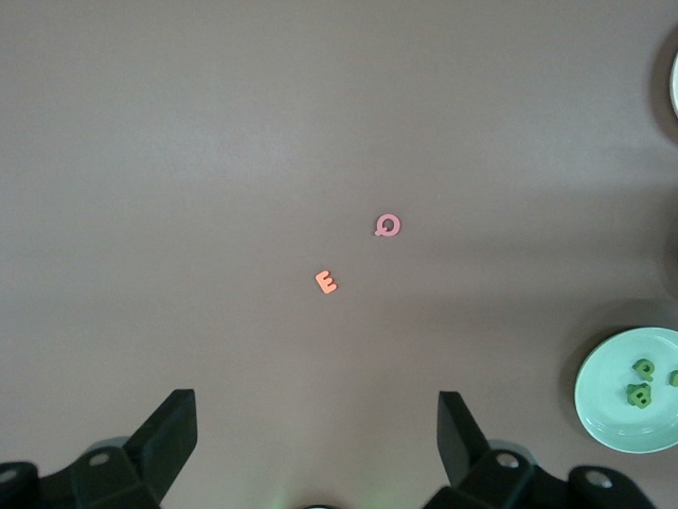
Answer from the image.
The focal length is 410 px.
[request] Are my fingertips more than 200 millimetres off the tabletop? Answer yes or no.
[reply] yes
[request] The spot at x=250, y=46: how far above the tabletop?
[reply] 0 millimetres
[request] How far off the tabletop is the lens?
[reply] 604 millimetres
